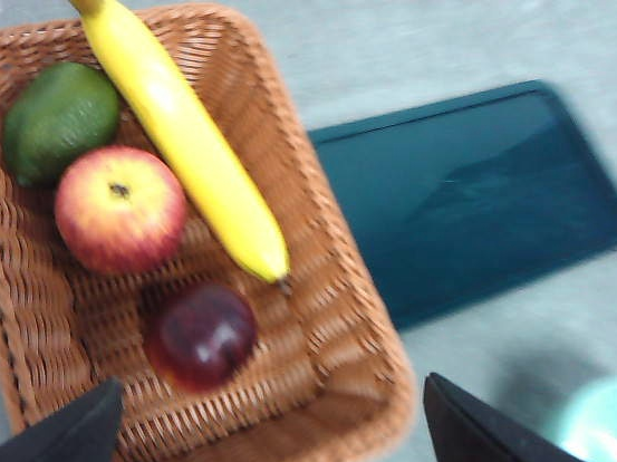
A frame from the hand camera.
To point right at the green fruit, I need to shift 11.8 cm left and 5.1 cm up.
On the wrist cam picture, the basket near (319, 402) is away from where the fingers aim, vertically, by 11.2 cm down.
For the fingers to line up with the dark maroon plum, the hand should shift 3.7 cm left.
